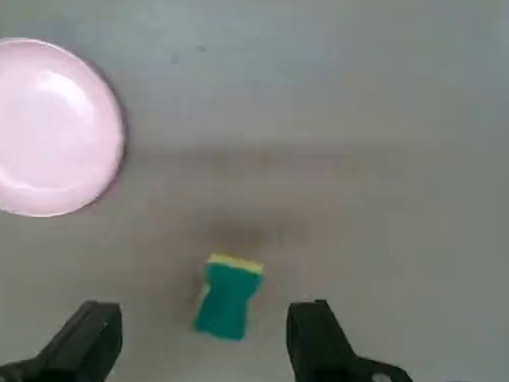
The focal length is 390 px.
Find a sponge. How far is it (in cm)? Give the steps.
Position in the image: (234, 278)
Edges: (219, 337), (237, 258)
Size in the image = sqrt((237 - 219)^2 + (337 - 258)^2) = 81 px
True size: about 10.6 cm
Distance = focal length * true size / size in the image = 390 * 10.6 / 81 = 51.0 cm
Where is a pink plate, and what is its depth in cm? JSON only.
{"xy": [30, 127], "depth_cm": 45.5}
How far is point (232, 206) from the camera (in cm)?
48.5
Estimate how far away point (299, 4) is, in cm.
42.9
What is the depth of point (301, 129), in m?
0.462
